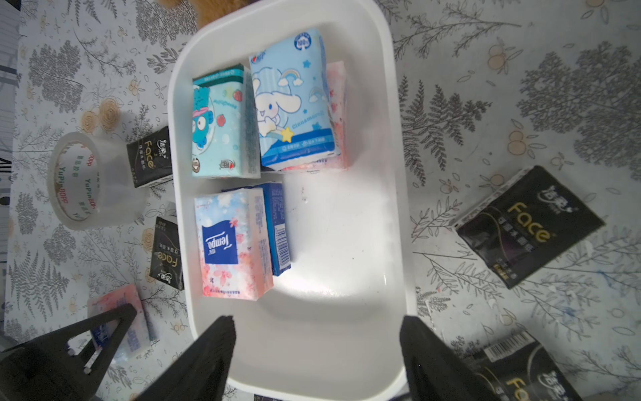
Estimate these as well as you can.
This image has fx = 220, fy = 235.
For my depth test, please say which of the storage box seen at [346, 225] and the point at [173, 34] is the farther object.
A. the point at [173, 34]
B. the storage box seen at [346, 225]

A

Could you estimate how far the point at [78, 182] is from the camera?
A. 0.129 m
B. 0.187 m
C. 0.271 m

C

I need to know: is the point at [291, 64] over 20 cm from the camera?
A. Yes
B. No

B

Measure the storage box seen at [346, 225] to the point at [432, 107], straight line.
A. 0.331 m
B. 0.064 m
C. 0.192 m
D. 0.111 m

D

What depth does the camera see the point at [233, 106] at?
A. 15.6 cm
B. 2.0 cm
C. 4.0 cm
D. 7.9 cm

A

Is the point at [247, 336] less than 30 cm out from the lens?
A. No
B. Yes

B

